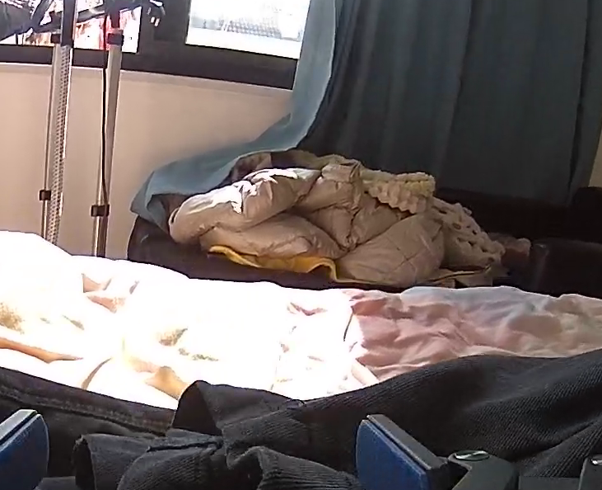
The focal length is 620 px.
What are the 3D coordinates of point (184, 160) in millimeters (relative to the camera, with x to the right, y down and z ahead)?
(-302, -224, 1600)

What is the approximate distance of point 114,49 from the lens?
1274 millimetres

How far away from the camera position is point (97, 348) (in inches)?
17.05

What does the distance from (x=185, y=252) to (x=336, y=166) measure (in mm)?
382

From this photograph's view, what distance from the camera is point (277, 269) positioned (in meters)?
1.286

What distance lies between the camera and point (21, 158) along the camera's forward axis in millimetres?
1571

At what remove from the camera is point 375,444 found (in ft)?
0.427

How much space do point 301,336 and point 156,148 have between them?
1.260 metres

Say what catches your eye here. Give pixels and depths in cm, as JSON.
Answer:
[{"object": "bed", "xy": [291, 318], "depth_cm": 57.4}]

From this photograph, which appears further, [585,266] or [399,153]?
[399,153]

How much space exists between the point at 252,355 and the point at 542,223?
1.743 m

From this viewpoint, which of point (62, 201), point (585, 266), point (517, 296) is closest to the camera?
point (517, 296)

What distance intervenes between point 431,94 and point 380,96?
17.3 cm

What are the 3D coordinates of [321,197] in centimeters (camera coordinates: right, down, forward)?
(4.6, -10.4, 135.8)

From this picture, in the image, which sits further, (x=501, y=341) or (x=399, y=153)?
(x=399, y=153)

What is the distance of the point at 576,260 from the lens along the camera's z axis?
1.300m

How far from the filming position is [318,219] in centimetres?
136.5

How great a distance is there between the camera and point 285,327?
1.815 ft
